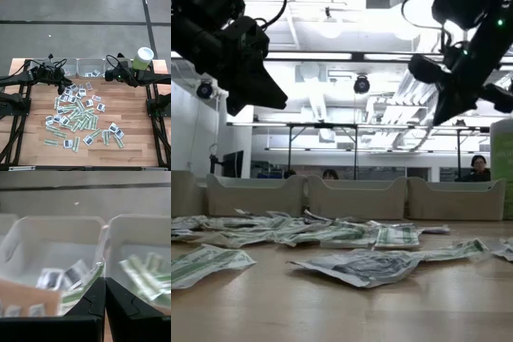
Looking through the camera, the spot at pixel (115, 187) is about 174cm away.
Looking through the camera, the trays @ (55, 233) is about 35cm away.
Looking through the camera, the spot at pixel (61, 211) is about 176cm away.
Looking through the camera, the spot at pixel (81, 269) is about 32cm away.
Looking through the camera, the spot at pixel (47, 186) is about 208cm away.
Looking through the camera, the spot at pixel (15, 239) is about 33cm away.
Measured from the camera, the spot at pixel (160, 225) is 25cm away.
